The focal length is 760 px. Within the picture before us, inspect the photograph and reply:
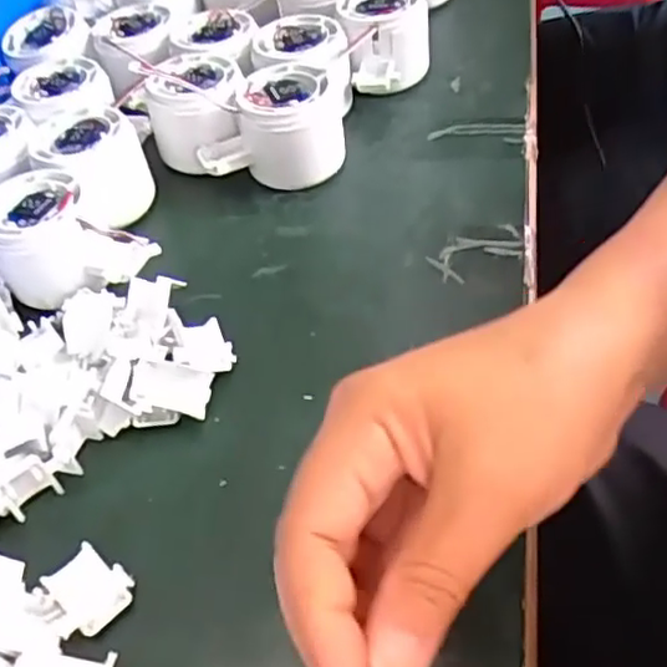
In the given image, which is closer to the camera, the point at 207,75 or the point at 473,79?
the point at 207,75

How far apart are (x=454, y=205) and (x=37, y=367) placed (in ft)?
0.76

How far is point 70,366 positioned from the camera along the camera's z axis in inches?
13.89

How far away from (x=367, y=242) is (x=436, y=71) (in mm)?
171

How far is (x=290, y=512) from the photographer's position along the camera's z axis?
0.20 metres

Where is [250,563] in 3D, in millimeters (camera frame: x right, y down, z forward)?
(-32, 89, 290)

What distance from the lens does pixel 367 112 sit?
502mm

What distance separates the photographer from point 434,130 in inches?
18.65

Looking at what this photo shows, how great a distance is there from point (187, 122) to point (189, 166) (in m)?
0.03

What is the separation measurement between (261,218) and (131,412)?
0.493ft

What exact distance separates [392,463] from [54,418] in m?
0.17

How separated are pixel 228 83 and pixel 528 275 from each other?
0.20 m

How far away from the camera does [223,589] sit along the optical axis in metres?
0.28

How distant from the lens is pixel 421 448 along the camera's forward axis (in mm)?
211

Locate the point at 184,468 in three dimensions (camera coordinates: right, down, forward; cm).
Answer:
(-6.4, 5.8, 32.2)

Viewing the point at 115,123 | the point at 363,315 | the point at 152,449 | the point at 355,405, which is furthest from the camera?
the point at 115,123

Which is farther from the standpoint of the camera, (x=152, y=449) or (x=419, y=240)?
(x=419, y=240)

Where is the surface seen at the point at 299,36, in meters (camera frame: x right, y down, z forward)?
(-0.021, -0.181, 0.468)

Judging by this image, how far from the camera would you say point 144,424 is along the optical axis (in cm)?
33.1

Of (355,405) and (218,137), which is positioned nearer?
(355,405)

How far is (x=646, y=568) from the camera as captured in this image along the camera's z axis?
42.1 centimetres

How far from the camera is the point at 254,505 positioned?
306mm

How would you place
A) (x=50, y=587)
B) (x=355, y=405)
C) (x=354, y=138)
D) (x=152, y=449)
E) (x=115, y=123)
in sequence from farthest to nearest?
(x=354, y=138) > (x=115, y=123) > (x=152, y=449) > (x=50, y=587) > (x=355, y=405)
